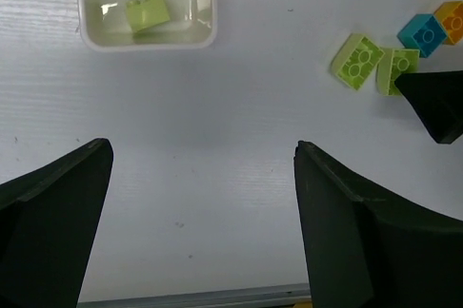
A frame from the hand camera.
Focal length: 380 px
**Would a rule saying the gripper must be to the right of the lime green two-stud plastic brick at x=354, y=65, in the camera's view, be satisfied?**
No

**If the arm jogs its gripper a bit to the left in the camera image, does that move it toward or away from the lime green two-stud plastic brick at x=354, y=65?**
Away from

